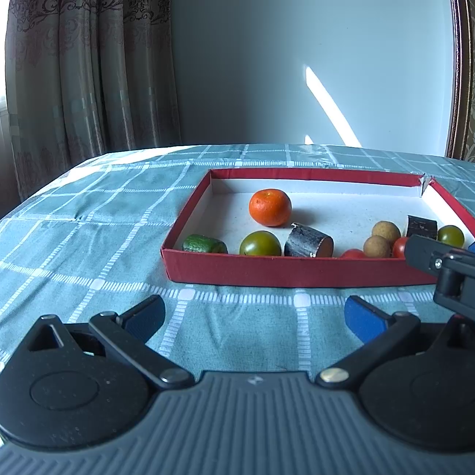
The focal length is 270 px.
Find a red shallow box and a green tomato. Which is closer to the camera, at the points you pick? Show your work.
Red shallow box: at (343, 203), depth ≈ 33.3 cm
Green tomato: at (259, 243), depth ≈ 21.6 cm
Comparison: 21.6 < 33.3
Closer: green tomato
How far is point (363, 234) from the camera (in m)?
0.277
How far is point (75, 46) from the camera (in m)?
0.560
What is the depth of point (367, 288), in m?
0.208
